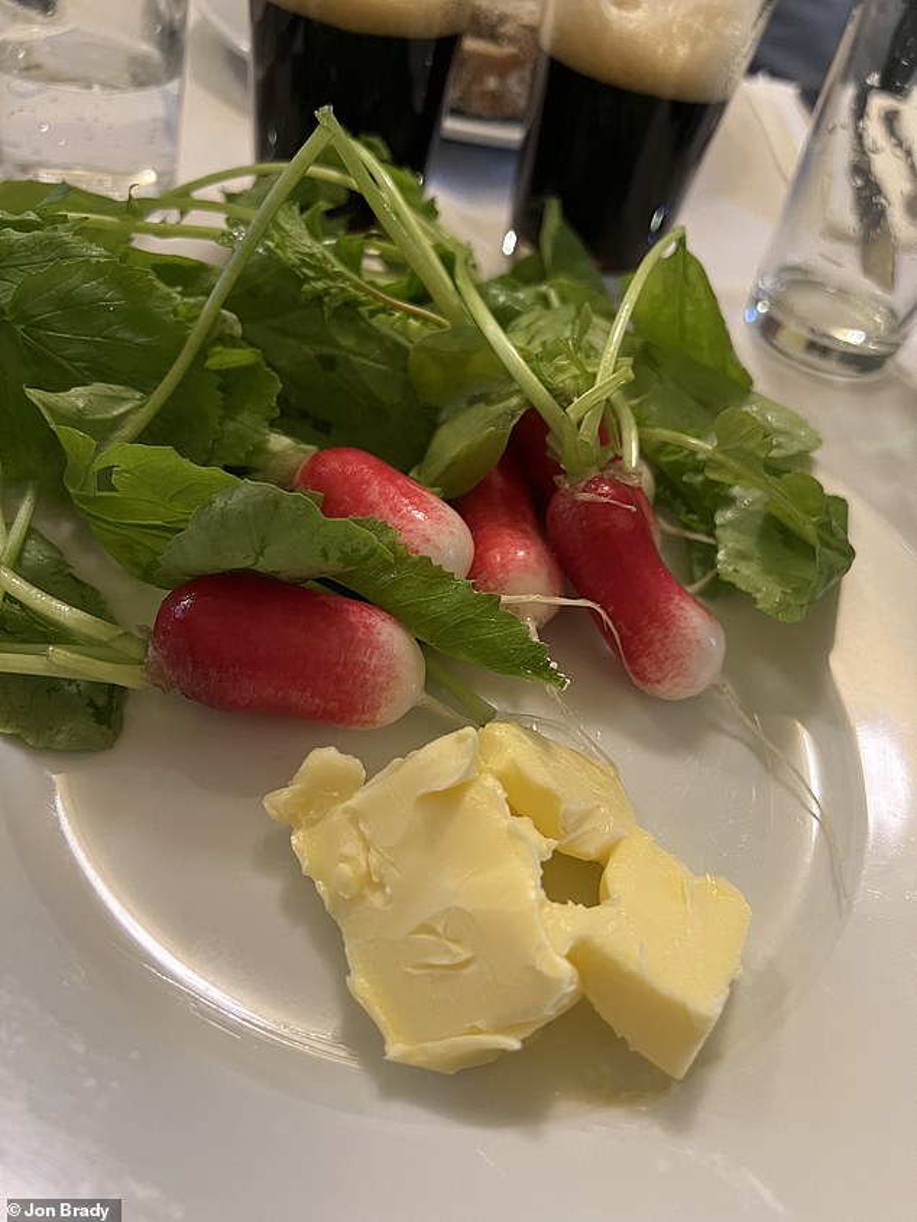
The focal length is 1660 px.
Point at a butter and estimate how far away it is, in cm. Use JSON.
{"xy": [495, 908], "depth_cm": 26.1}
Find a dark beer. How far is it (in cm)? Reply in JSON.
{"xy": [611, 164], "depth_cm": 44.2}
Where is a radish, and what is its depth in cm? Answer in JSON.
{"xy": [285, 651], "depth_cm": 30.0}
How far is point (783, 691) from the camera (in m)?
0.342
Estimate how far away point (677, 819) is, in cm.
31.4
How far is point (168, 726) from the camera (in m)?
0.303
